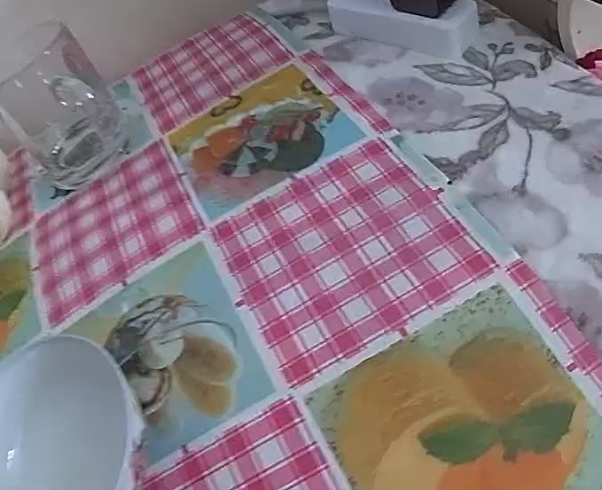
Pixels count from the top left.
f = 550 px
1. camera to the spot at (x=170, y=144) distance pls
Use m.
Its depth is about 0.410 m.
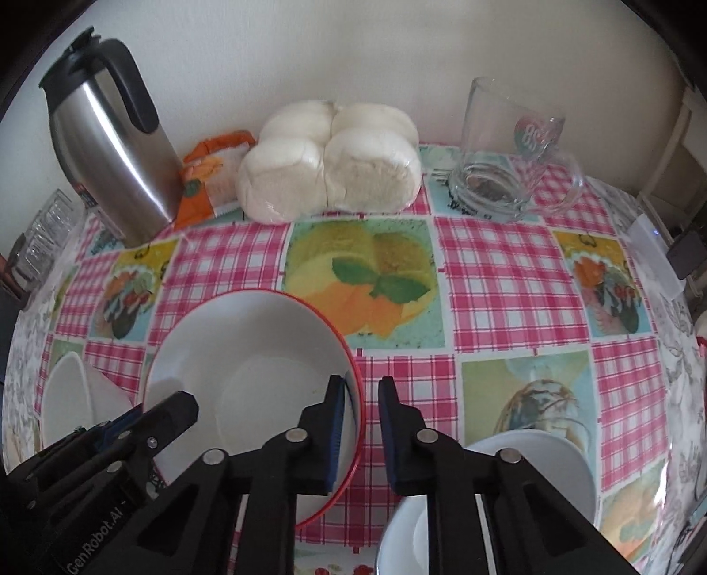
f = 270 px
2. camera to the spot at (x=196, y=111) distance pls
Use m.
Its depth is about 0.248 m.
